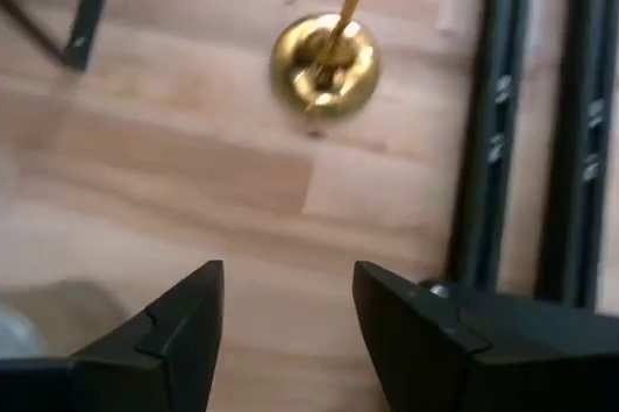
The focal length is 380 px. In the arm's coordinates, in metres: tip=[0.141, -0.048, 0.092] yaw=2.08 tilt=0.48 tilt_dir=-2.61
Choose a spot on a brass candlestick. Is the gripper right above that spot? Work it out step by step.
Brass candlestick: pixel (326, 54)
Where the gripper would land: (278, 266)
Offset right in the image ≈ 0.028 m
Offset up in the image ≈ 0.123 m
Image right, in the arm's axes = (cos(yaw), sin(yaw)) = (cos(2.08), sin(2.08)) = (-0.487, 0.873)
Image up, in the arm's axes = (-sin(yaw), cos(yaw)) = (-0.873, -0.487)
Move = offset right · image right + offset up · image up = 0.028 · (-0.487, 0.873) + 0.123 · (-0.873, -0.487) = (-0.121, -0.035) m
Goal = tip + move = (0.141, -0.048) + (-0.121, -0.035) = (0.020, -0.083) m
Distance to move = √((-0.121)² + (-0.035)²) = 0.126 m
Lined up (within 0.02 m)? 0.126 ≥ 0.02, so no
